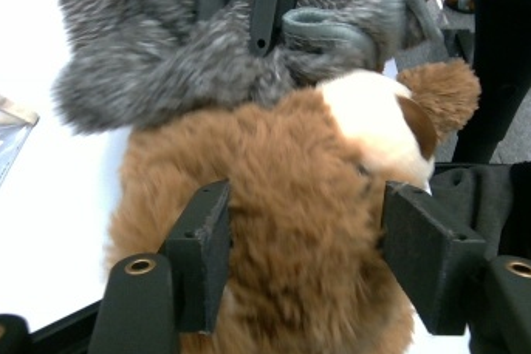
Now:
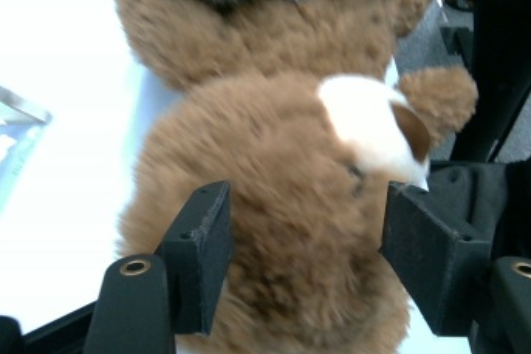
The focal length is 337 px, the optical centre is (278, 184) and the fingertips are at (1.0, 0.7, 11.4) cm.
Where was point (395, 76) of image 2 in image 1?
[394, 72]
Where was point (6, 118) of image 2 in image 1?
out of view
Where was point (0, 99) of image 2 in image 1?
out of view
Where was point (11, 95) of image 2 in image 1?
out of view
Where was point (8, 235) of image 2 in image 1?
out of view
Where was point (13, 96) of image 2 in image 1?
out of view
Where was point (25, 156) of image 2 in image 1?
[10, 159]
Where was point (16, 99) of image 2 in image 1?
[2, 101]
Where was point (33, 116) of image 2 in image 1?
[19, 118]
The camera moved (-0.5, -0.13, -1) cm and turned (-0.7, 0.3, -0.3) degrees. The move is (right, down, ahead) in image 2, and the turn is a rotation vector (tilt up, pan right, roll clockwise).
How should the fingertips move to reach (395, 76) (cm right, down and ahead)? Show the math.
Match in image 1: (394, 72)
Lens distortion: small
Corrected for the turn = (394, 72) rotated by (0.7, -0.3, 0.3) degrees = (393, 68)
Parallax in y = 68 − 76 = -8 px, too small to triangulate
Depth by eye ≈ 28.1 cm
Right of the camera = (x − centre x) × depth ÷ focal length = (395 − 278) × 28.1 ÷ 337 = 9.8 cm
Down from the camera = (y − centre y) × depth ÷ focal length = (76 − 184) × 28.1 ÷ 337 = -9.0 cm
From the fingertips = (right, down, depth) − fingertips = (9.8, -9.0, 28.1) − (1.0, 0.7, 11.4) = (8.8, -9.7, 16.7) cm
Would closing now pinch that exact spot? no
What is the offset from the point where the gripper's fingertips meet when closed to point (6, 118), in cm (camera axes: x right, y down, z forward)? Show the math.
Match in image 1: out of view, so can't triangulate
Depth by eye ≈ 25.8 cm
Right of the camera ≈ -21.1 cm
Down from the camera ≈ -5.1 cm
From the fingertips = (right, down, depth) − fingertips = (-21.1, -5.1, 25.8) − (1.0, 0.7, 11.4) = (-22.1, -5.8, 14.4) cm
Would closing now pinch that exact spot? no
